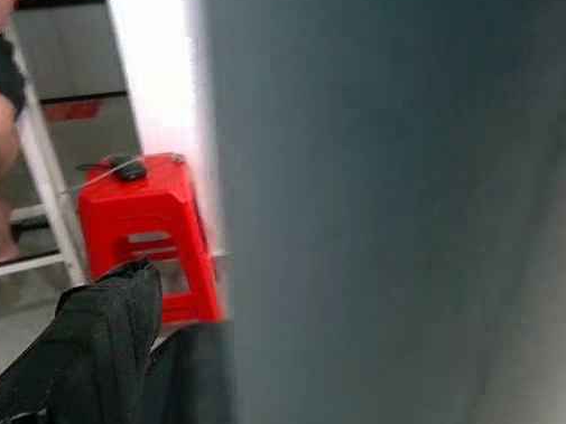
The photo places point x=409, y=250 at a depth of 1.5 inches.
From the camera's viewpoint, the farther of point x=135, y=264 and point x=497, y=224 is point x=135, y=264.
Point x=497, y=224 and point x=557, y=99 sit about 0.4 inches from each other.
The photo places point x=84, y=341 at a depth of 2.6 inches.
